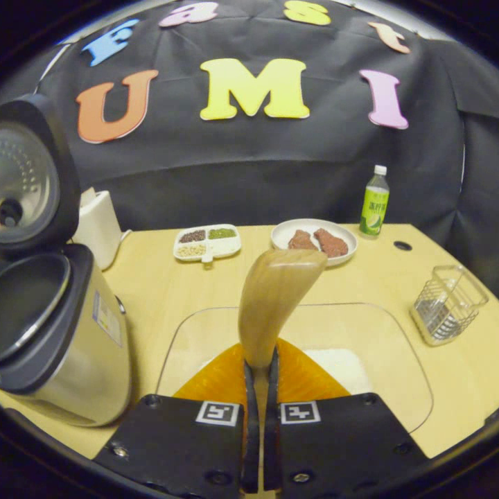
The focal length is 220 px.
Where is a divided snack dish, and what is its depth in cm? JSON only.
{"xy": [203, 248], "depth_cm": 49.2}
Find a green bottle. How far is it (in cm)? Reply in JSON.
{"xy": [375, 189], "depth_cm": 47.1}
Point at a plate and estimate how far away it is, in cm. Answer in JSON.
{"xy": [308, 224], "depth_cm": 56.9}
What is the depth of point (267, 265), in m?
0.09
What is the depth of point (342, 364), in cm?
22.6
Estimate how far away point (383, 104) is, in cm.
51.7
